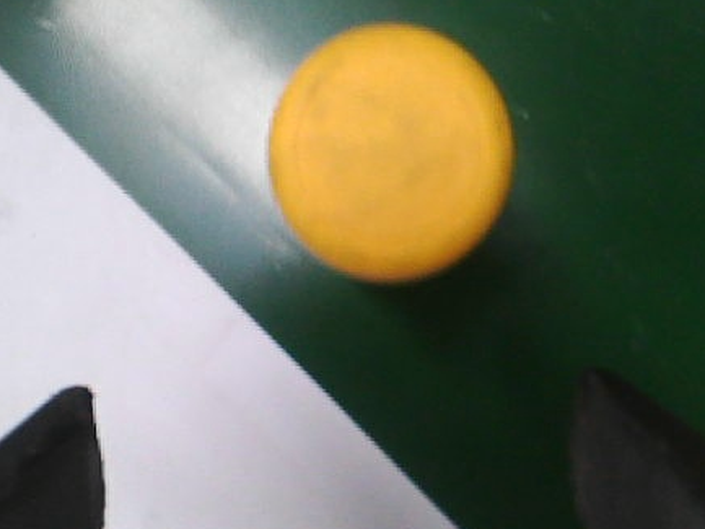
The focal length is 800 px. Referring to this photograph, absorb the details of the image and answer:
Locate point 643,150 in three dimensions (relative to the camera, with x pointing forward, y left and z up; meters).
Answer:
(0.189, -0.068, 0.027)

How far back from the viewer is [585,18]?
189mm

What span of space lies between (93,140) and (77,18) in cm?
3.1

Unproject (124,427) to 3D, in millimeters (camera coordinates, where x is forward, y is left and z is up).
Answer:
(269, 76, -54)

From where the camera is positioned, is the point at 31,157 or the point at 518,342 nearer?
the point at 518,342

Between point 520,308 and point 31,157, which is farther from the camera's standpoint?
point 31,157

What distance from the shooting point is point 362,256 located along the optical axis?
10.1cm

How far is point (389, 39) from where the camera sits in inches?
3.93

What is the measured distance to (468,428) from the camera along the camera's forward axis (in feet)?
0.633

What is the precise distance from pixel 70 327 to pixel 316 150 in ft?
0.640

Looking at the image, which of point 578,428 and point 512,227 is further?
point 512,227

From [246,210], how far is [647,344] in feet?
0.326

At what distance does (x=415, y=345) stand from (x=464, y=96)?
0.337 ft

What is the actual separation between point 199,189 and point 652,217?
108mm

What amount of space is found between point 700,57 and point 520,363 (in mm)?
83

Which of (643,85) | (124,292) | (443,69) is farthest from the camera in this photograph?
(124,292)

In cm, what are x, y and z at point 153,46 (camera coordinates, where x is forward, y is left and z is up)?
(19.5, 4.9, 5.4)

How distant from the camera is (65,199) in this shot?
0.268 meters

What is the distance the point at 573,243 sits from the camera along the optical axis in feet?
0.626

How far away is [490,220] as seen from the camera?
10.2cm

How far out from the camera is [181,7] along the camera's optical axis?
0.194 meters

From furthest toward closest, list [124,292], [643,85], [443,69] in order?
[124,292] → [643,85] → [443,69]

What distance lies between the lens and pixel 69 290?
269 millimetres
